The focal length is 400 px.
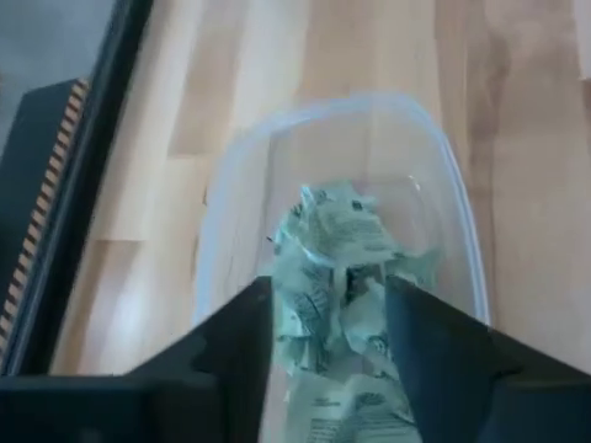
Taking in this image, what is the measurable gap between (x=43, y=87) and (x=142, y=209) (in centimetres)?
220.6

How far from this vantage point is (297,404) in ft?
0.465

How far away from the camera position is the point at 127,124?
0.913 ft

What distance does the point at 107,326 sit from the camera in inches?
8.94

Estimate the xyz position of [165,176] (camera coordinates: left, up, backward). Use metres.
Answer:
(0.080, 0.028, -0.246)

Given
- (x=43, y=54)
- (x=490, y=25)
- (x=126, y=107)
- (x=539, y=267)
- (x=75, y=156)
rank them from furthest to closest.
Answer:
(x=43, y=54), (x=126, y=107), (x=75, y=156), (x=490, y=25), (x=539, y=267)

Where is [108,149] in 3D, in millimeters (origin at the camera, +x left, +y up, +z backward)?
(130, 50, -275)

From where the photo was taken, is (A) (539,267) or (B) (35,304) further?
(B) (35,304)

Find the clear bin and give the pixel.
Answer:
(437, 160)

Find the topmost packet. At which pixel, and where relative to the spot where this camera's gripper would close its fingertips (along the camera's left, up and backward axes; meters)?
(320,307), offset (0.000, -0.012, -0.039)

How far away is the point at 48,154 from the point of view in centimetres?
178.1

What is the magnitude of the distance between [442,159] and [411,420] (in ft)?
0.353

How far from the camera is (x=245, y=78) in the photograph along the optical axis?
0.245m

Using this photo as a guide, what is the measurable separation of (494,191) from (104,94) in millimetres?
255

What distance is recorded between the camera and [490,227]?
6.30 inches

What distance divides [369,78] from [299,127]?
44 mm

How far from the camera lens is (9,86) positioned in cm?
215.8

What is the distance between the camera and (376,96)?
202mm

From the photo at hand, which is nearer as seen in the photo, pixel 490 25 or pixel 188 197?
pixel 490 25
